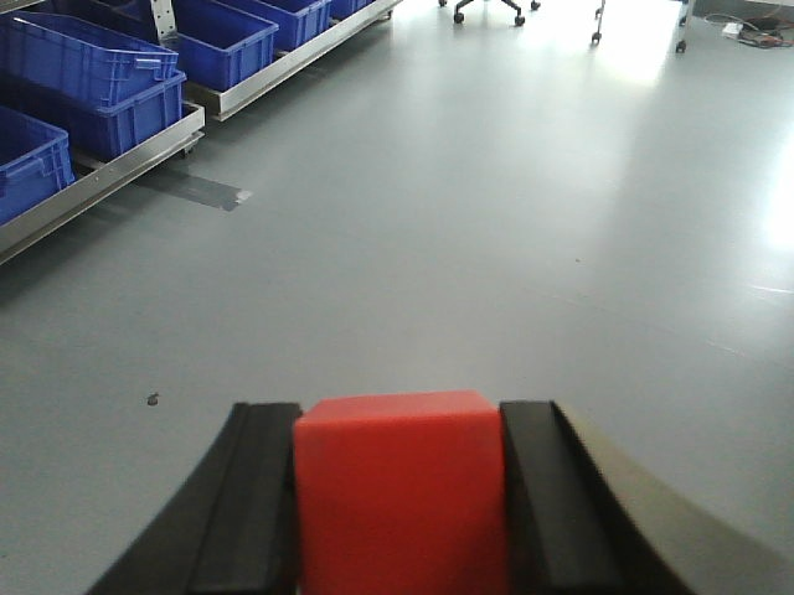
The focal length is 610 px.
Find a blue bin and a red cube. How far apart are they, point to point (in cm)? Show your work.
Blue bin: at (34, 148), depth ≈ 165.6 cm
Red cube: at (401, 471), depth ≈ 9.9 cm
Gap across the image ≈ 104.1 cm
Depth gap = 165.6 - 9.9 = 155.7 cm
Straight-line distance = √(gap across the image² + depth gap²) = √(104.1² + 155.7²) = 187.3 cm
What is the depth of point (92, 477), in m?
1.235
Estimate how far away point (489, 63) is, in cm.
313.2
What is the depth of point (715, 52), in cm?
332.1
